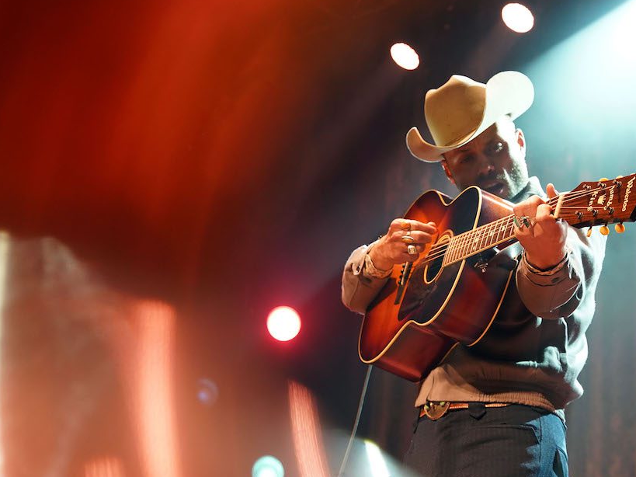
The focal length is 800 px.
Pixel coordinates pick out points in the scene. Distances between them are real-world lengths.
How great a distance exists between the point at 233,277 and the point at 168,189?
617 millimetres

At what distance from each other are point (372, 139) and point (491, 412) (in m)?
2.97

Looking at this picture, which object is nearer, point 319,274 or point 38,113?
point 38,113

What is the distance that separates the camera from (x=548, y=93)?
4.05 m

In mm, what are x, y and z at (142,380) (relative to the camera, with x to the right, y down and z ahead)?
(-887, 719, 4107)

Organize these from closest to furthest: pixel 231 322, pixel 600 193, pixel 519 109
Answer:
pixel 600 193 < pixel 519 109 < pixel 231 322

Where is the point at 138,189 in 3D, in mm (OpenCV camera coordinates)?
(-973, -268, 4419)

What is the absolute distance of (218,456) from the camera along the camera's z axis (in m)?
4.15

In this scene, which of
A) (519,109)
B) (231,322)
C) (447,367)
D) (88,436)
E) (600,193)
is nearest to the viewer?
(600,193)

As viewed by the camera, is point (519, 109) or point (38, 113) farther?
point (38, 113)

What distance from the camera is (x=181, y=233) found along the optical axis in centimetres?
452

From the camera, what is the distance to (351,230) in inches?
190

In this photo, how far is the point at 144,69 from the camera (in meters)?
4.36

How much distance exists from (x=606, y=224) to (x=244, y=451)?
2.79 m

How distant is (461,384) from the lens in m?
2.21

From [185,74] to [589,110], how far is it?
7.26ft

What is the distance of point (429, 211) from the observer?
277cm

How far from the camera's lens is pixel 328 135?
16.1 ft

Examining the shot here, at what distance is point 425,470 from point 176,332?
7.74 feet

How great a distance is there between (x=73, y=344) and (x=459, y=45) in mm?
2587

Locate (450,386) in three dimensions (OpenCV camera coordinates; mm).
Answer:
(373, 418, 2233)

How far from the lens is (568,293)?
1972mm
